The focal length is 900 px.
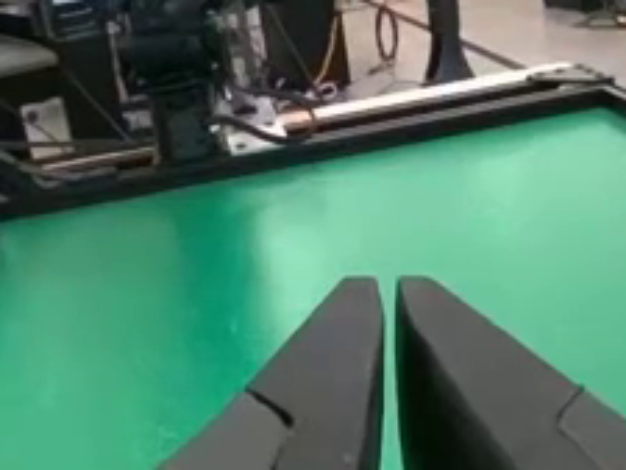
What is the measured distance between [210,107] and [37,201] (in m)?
0.16

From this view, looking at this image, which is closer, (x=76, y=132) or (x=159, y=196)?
(x=159, y=196)

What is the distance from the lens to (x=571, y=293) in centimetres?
50.3

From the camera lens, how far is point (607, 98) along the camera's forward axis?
2.561ft

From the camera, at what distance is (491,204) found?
24.79 inches

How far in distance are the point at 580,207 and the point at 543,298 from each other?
0.430ft

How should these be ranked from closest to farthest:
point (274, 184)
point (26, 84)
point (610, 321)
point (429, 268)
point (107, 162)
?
1. point (610, 321)
2. point (429, 268)
3. point (274, 184)
4. point (107, 162)
5. point (26, 84)

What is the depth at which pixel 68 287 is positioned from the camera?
60.0cm

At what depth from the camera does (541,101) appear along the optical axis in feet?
2.58

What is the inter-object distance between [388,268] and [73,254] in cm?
23.8

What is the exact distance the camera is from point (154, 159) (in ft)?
2.63

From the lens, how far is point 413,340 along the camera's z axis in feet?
0.30

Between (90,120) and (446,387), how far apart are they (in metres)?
1.10

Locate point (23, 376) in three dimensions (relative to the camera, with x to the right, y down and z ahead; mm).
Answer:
(-159, 77, 503)

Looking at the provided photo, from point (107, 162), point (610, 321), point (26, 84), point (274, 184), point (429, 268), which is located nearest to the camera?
point (610, 321)

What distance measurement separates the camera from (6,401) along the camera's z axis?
18.92 inches

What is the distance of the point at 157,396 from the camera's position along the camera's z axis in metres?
0.47

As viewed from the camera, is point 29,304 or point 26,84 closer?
point 29,304

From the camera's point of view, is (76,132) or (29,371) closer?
(29,371)

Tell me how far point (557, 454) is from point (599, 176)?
2.016 feet

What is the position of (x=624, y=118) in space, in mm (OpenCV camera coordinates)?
(261, -98, 754)

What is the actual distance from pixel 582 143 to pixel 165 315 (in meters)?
0.36

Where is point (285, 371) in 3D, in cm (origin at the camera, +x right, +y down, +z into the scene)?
(-0.2, 1.2, 8.0)
